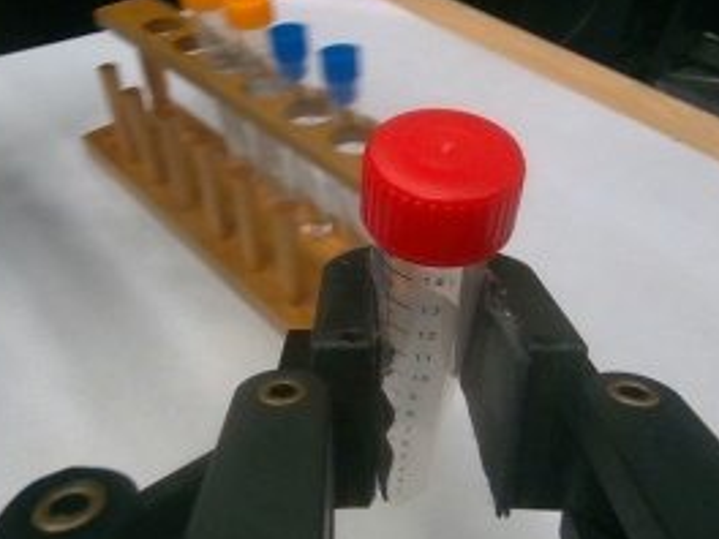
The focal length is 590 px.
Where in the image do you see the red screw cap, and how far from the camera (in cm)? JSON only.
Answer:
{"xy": [442, 191], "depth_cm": 5.8}

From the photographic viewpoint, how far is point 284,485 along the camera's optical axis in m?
0.055

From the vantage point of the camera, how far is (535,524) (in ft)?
0.728

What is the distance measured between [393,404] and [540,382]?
0.94 inches

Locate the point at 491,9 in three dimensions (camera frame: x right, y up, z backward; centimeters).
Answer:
(34.7, 68.2, -154.3)

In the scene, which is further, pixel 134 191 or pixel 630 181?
pixel 630 181

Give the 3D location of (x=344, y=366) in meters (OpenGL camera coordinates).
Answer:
(-0.002, -0.012, -0.074)

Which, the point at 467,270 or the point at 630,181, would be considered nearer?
the point at 467,270

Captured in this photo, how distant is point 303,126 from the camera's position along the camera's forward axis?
0.254 metres

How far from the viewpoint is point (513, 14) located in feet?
5.021

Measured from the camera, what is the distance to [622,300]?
0.998ft

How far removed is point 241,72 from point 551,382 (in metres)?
0.254

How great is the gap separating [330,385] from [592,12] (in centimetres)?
162.4

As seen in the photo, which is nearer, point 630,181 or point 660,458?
point 660,458

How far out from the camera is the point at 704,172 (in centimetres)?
38.6

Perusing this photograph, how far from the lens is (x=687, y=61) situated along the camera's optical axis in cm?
186.2

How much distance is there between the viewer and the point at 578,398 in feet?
0.234

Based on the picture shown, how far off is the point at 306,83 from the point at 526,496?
0.686 feet
